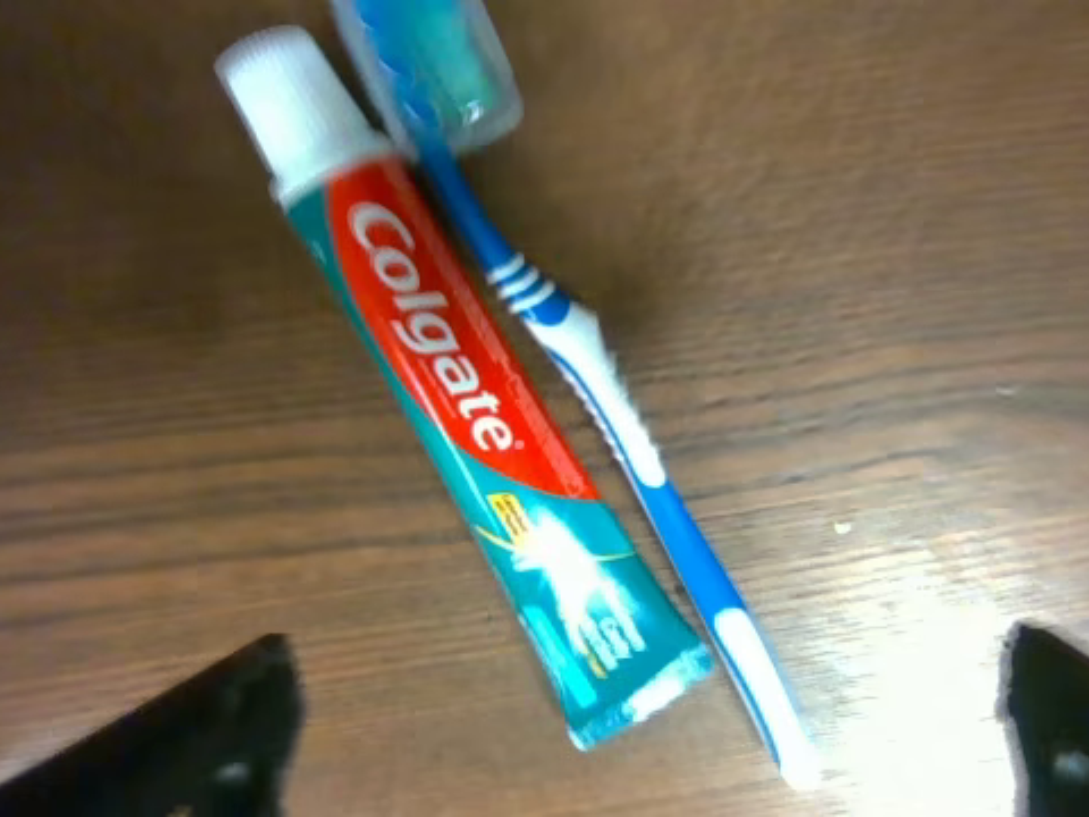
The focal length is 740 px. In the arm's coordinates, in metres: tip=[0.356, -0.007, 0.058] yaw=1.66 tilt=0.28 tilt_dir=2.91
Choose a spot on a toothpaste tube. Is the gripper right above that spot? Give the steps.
Toothpaste tube: pixel (620, 647)
Going straight down, the gripper lands at: (604, 543)
Error right in the image ~ 0.003 m
Error up in the image ~ -0.022 m
Image right, in the arm's axes = (cos(yaw), sin(yaw)) = (cos(1.66), sin(1.66)) = (-0.089, 0.996)
Image up, in the arm's axes = (-sin(yaw), cos(yaw)) = (-0.996, -0.089)
Move = error right * image right + error up * image up = 0.003 * (-0.089, 0.996) + (-0.022) * (-0.996, -0.089) = (0.022, 0.005) m
Goal = tip + move = (0.356, -0.007) + (0.022, 0.005) = (0.378, -0.002) m
Length of the move = sqrt(0.022**2 + 0.005**2) = 0.023 m
Lined up (within 0.02 m)? 0.023 >= 0.02, so no
